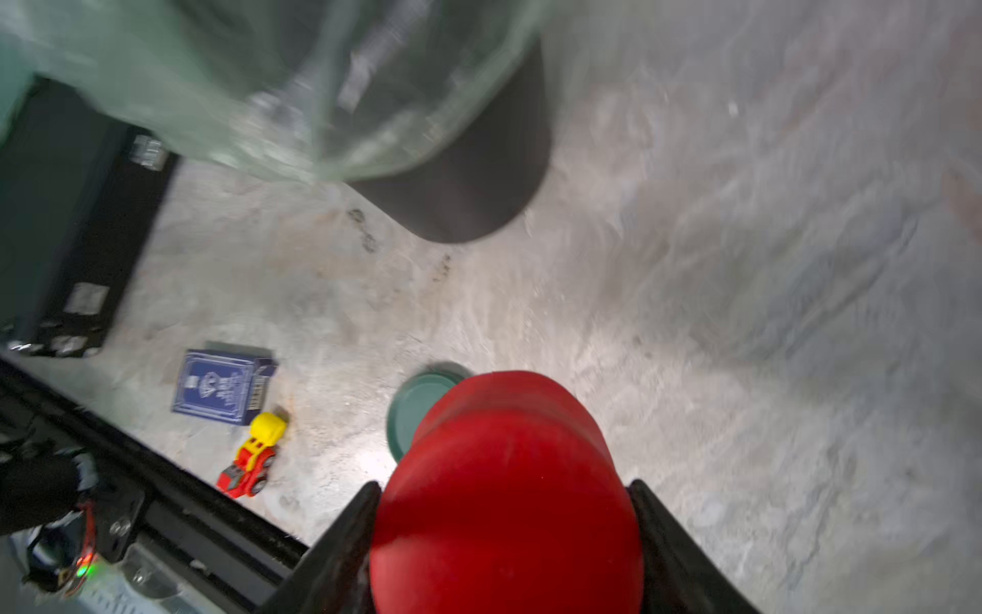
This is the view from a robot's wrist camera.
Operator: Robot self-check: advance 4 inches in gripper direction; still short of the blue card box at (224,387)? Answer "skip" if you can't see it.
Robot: yes
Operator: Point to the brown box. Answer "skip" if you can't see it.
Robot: skip
